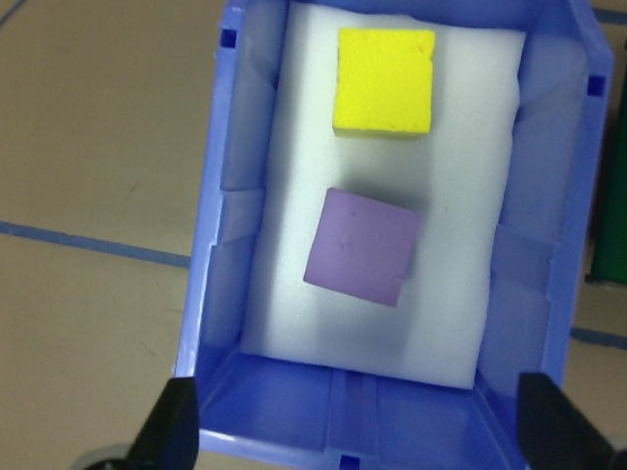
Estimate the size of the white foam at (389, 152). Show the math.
Actual size ≈ 25.0 cm
Edge pixels: (358, 370), (409, 18)
Apparent size = √((409 − 358)² + (370 − 18)²) = 356 px
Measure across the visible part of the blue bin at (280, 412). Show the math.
Actual size ≈ 19.5 cm
Edge pixels: (203, 180), (585, 230)
Apparent size = √((585 − 203)² + (230 − 180)²) = 385 px
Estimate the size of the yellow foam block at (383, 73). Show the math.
Actual size ≈ 6.1 cm
Edge pixels: (381, 132), (386, 29)
Apparent size = √((386 − 381)² + (132 − 29)²) = 103 px
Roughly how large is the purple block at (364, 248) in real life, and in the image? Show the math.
Actual size ≈ 5.7 cm
Edge pixels: (317, 234), (409, 261)
Apparent size = √((409 − 317)² + (261 − 234)²) = 96 px
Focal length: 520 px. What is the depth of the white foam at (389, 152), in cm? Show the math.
Depth = focal length × actual size ÷ apparent size = 520 × 25.0 ÷ 356 = 36.5 cm
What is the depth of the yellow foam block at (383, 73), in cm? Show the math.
Depth = focal length × actual size ÷ apparent size = 520 × 6.1 ÷ 103 = 30.8 cm
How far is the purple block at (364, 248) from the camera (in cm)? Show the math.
Depth = focal length × actual size ÷ apparent size = 520 × 5.7 ÷ 96 = 30.9 cm
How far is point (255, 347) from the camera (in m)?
0.372
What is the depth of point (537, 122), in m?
0.321
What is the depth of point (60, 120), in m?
0.427
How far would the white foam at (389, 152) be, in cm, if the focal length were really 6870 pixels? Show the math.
Depth = focal length × actual size ÷ apparent size = 6870 × 25.0 ÷ 356 = 482.4 cm
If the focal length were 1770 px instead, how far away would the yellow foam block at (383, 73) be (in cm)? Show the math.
Depth = focal length × actual size ÷ apparent size = 1770 × 6.1 ÷ 103 = 104.8 cm
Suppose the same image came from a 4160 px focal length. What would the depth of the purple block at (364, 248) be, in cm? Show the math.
Depth = focal length × actual size ÷ apparent size = 4160 × 5.7 ÷ 96 = 247.0 cm
